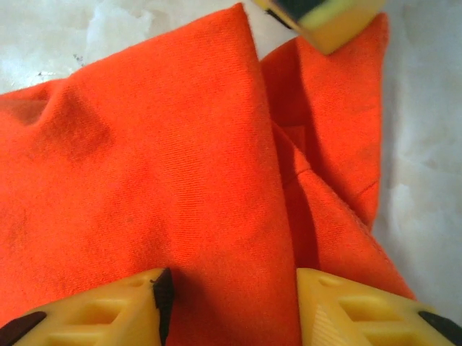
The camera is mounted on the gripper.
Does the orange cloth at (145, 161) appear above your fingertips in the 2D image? Yes
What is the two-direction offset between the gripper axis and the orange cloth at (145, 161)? Left by 32 mm; up by 32 mm
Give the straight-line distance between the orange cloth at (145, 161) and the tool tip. About 53 mm
